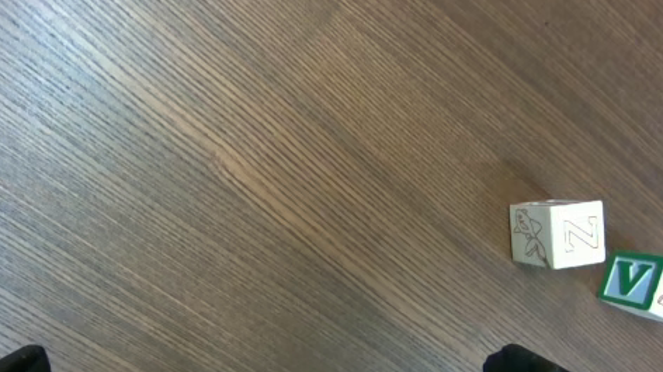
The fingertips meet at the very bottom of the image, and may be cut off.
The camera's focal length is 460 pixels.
The TCP must translate sideways to align with the cube at pixel (554, 226), by 13.0 cm to the right.
Relative to the camera, the cube at pixel (554, 226) sits at a depth of 21.2 cm.
